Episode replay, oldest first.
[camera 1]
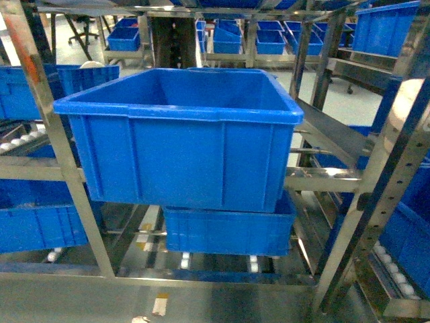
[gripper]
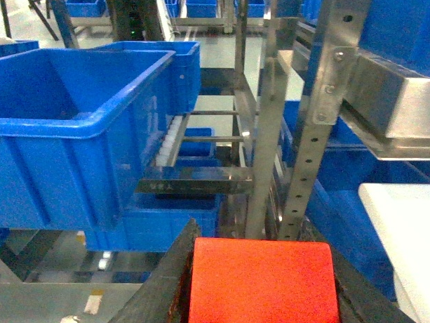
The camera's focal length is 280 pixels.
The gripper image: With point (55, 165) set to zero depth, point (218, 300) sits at -0.269 metres.
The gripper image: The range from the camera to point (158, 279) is 0.067 metres.
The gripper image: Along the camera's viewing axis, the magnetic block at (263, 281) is 0.066 metres out.
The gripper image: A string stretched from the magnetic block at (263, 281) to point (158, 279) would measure 0.025 metres.
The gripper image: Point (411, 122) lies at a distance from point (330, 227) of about 0.454 metres.
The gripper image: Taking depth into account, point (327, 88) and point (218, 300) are 0.439 metres apart.
